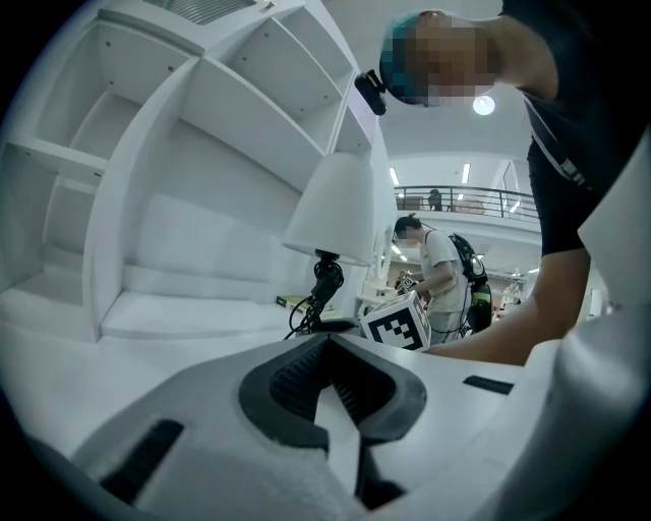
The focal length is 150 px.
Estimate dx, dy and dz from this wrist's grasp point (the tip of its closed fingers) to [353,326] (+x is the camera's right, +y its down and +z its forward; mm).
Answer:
(36, 56, 129)

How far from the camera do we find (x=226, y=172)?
0.400 metres

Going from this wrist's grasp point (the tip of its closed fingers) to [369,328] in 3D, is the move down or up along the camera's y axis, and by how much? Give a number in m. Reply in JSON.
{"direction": "down", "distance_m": 0.028}

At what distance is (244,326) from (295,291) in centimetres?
38.1

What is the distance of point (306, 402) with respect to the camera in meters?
0.073

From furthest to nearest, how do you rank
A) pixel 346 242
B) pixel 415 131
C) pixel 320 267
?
pixel 415 131 → pixel 320 267 → pixel 346 242

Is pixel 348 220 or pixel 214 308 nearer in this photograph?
pixel 348 220

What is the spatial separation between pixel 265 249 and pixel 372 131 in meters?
0.824

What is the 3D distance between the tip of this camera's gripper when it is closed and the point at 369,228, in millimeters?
158

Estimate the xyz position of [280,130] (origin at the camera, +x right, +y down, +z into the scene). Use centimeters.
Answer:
(-11.6, -32.2, 30.9)

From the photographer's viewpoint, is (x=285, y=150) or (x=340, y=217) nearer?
(x=340, y=217)

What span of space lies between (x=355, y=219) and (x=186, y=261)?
0.464 metres

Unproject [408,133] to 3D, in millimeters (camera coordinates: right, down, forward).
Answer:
(2476, -3828, 3580)

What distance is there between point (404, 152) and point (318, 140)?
5.202 metres

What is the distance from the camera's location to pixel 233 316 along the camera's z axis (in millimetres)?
355

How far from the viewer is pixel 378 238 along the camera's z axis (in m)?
1.567

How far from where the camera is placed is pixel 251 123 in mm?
286

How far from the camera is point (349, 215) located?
202mm

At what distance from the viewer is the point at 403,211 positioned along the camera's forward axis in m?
4.071

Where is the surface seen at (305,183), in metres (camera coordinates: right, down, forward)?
(-0.085, -0.303, 0.574)

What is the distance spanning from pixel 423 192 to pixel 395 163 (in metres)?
1.481

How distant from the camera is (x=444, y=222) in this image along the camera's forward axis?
326.6 centimetres

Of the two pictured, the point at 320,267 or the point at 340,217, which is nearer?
the point at 340,217

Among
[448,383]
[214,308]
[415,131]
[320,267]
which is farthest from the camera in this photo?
[415,131]

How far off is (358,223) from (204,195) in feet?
1.495

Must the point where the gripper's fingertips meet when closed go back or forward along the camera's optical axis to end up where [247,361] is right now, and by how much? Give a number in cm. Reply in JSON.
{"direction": "back", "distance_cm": 4.3}

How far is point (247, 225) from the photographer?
49.7 centimetres
